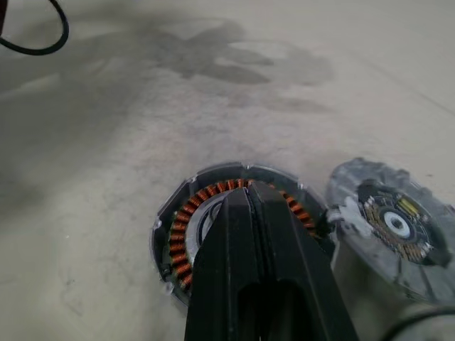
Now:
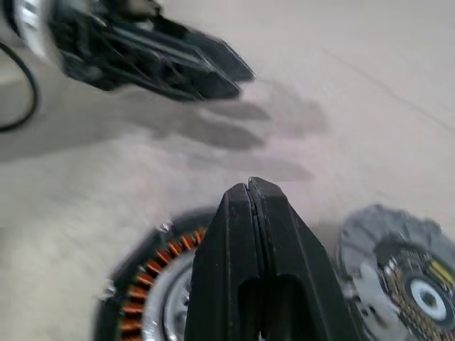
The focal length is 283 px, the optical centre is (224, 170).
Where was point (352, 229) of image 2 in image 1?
[340, 175]
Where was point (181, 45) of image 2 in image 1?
moved
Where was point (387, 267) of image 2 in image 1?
[366, 203]
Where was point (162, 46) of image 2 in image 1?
moved
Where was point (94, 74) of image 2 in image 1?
moved
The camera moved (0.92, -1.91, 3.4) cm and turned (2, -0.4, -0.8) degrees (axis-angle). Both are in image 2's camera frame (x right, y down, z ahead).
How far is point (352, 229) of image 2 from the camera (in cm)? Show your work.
Same point in image 1: (340, 175)
Lens distortion: small
Without the rotation = (340, 175) rotated by (-2, 0.4, 0.8) degrees = (342, 187)
Disparity in y = 187 - 229 = -42 px
Pixels from centre = 187 - 170 = 17 px
Depth = (focal length · move down - pixels from centre · move ahead) / disparity = (283 · (-1.91) - 17 · 3.4) / (-42) = (-540.53 - 57.8) / (-42) = -598.33 / (-42) = 14.2 cm
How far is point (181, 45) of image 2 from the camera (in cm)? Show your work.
Same point in image 1: it moved, so can't triangulate
Depth by eye ≈ 15.7 cm
